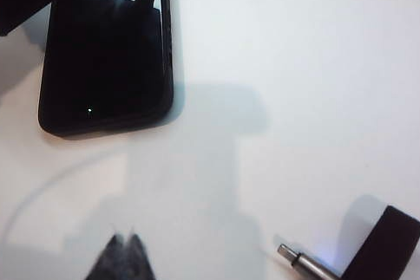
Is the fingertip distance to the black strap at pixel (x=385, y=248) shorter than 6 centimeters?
no
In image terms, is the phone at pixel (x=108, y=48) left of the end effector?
yes
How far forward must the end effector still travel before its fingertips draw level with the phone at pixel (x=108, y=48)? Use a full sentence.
The along-axis distance from the fingertips to the phone at pixel (x=108, y=48) works out to 14.4 centimeters.
